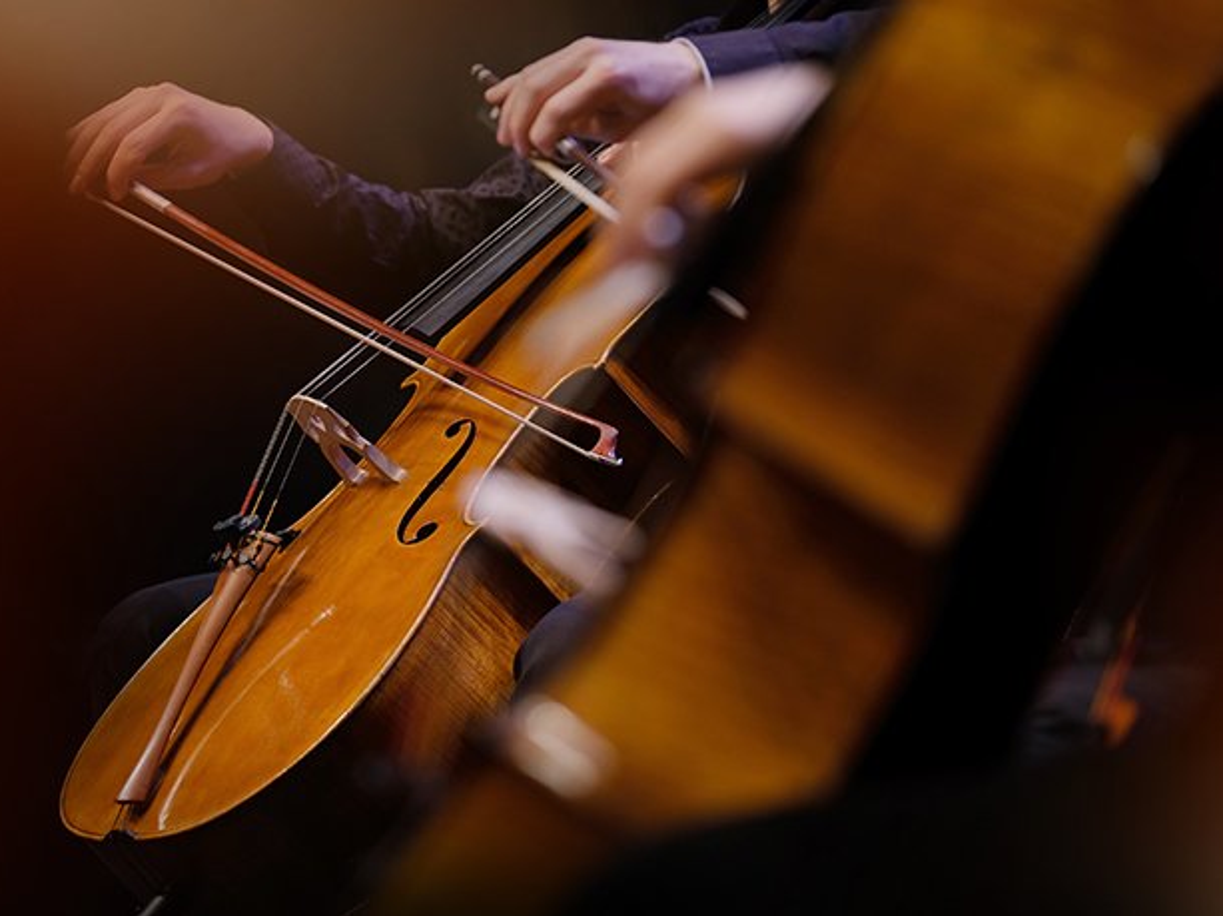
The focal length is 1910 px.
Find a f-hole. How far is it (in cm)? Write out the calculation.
Location: (437, 483)
Edge pixels: (404, 543), (471, 420)
Size in the image = √((471 - 404)² + (543 - 420)²) = 140 px
Physical size ≈ 13.0 cm
Depth = focal length · physical size / size in the image = 1910 · 13.0 / 140 = 177.4 cm
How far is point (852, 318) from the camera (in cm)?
99.3
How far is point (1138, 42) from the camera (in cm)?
99.0
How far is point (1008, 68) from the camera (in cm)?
99.5
